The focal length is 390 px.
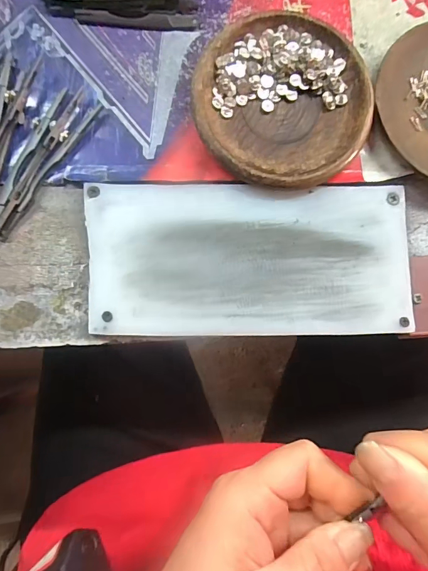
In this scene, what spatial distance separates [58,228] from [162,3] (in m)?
0.163

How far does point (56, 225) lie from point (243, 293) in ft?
0.402

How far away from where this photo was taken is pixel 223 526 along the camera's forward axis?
0.542ft

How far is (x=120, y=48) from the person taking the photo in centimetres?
26.0

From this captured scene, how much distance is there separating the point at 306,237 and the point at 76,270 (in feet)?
0.470

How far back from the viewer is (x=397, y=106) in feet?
0.844

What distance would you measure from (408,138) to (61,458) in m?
0.391

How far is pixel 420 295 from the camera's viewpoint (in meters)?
0.249

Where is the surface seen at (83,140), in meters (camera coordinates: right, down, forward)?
(-0.082, -0.092, 0.247)

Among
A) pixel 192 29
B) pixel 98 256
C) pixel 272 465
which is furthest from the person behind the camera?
pixel 192 29

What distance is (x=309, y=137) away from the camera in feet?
0.825

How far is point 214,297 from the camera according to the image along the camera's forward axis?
23.6cm

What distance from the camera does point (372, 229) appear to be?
247 millimetres

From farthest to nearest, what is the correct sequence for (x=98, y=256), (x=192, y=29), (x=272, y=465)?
(x=192, y=29)
(x=98, y=256)
(x=272, y=465)

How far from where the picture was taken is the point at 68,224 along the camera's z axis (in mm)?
244

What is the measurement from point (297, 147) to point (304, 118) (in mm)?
22

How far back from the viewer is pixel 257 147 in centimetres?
24.8

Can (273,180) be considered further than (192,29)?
No

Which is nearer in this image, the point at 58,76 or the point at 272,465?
the point at 272,465

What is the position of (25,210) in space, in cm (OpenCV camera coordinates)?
(-11.6, -4.6, 24.1)

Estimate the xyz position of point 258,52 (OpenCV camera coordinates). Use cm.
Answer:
(2.8, -14.7, 24.8)

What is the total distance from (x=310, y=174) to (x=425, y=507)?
17.8 cm

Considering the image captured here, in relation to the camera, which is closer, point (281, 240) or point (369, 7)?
point (281, 240)
